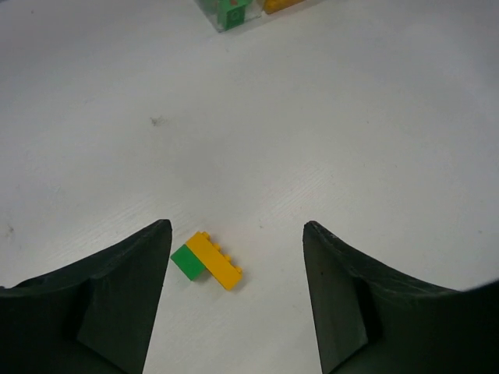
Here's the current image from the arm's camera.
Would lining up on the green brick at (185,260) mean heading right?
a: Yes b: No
b
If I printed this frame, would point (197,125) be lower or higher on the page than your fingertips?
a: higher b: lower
a
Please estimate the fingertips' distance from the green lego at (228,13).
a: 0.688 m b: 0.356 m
b
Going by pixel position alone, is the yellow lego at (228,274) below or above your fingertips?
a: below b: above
a
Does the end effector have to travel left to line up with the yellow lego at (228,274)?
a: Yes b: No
a
